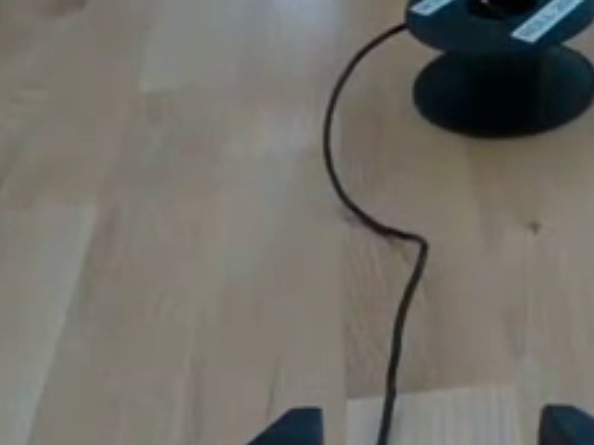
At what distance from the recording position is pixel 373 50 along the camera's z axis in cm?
34.9

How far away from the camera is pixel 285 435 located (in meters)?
0.093

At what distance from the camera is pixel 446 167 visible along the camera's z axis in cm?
28.1

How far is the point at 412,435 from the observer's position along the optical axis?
7.95 inches

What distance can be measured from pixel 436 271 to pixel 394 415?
0.053 m

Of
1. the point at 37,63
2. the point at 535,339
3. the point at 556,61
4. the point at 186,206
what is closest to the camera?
the point at 535,339

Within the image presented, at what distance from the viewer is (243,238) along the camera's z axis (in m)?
0.272

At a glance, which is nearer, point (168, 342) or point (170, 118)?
point (168, 342)

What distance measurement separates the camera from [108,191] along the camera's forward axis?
306 mm

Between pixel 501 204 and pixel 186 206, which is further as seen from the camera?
pixel 186 206

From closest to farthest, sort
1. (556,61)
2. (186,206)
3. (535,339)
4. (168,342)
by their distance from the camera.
(535,339) → (168,342) → (186,206) → (556,61)

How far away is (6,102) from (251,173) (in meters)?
0.130

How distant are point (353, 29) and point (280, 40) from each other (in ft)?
0.103

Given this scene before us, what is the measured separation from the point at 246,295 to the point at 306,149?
72mm

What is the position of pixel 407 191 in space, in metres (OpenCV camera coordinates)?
(0.036, -0.010, 0.275)

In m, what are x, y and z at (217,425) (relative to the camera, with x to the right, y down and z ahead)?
(-0.020, 0.052, 0.216)

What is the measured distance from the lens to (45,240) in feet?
0.950

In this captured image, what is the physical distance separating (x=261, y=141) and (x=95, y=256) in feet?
0.244

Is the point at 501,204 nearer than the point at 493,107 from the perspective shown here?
Yes

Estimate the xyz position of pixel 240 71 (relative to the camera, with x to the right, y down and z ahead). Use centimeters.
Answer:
(-2.2, -6.1, 35.4)

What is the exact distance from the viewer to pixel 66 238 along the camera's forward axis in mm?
289

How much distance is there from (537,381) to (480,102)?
128mm

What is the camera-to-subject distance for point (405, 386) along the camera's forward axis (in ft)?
0.703
